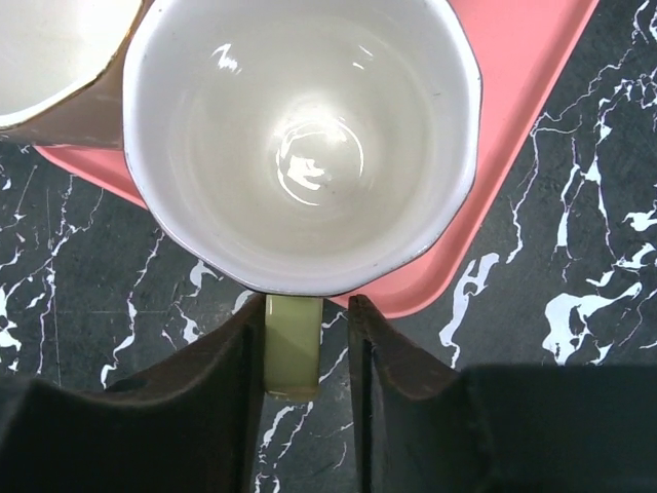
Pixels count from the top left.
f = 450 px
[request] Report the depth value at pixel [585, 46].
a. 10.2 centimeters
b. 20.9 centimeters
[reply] b
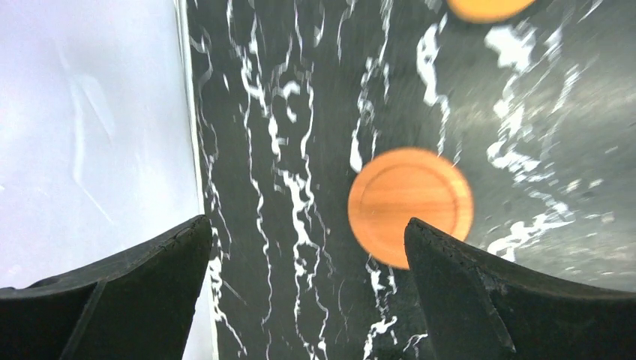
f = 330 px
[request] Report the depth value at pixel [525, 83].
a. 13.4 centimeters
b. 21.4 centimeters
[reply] b
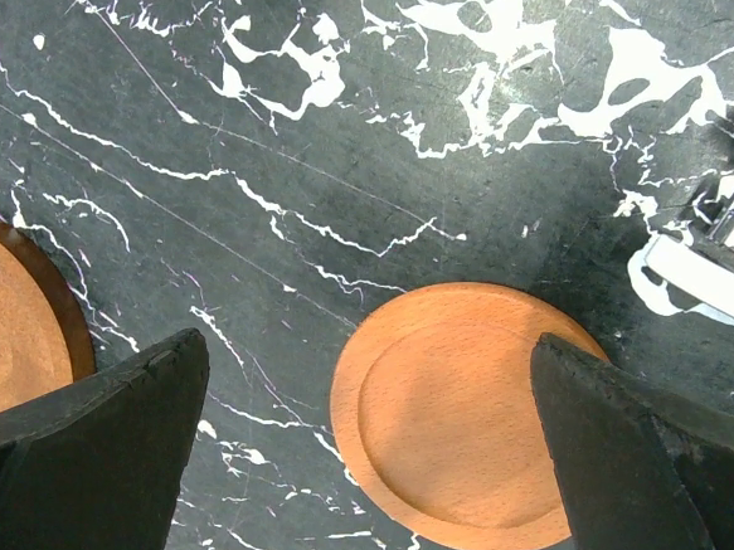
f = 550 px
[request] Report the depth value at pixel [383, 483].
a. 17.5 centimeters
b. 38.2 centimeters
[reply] a
